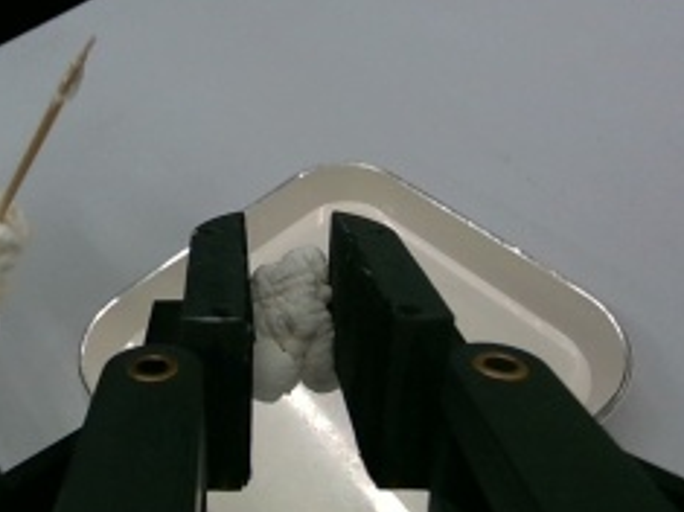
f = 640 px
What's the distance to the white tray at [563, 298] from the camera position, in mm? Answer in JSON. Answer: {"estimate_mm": 228}
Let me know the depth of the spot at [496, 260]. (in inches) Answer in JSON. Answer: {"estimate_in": 9.6}
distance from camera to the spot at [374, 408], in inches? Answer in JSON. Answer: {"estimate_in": 3.2}
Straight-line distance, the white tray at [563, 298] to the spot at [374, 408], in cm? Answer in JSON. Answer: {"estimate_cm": 16.1}
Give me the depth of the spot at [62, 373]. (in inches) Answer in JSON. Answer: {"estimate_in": 9.8}
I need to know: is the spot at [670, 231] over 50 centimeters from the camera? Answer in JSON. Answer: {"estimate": false}
